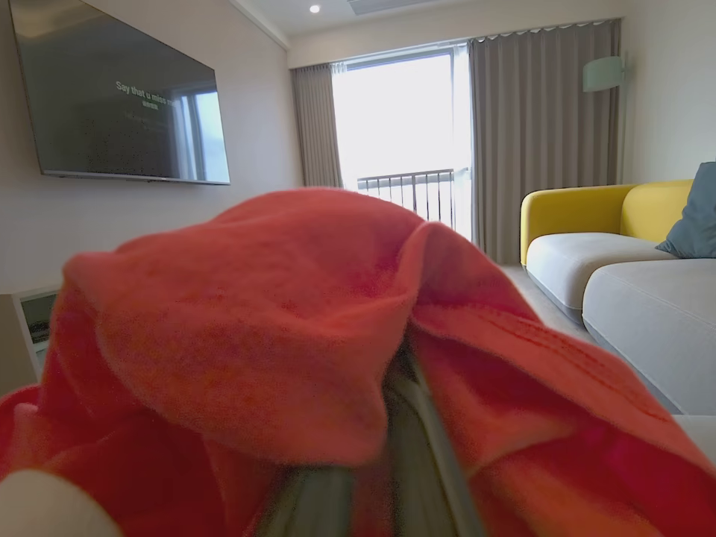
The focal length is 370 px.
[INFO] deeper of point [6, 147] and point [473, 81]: Point [473, 81]
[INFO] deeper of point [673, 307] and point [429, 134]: Point [429, 134]
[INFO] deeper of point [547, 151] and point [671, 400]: Point [547, 151]
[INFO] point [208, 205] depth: 7.5 feet
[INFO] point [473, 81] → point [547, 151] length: 2.9 feet
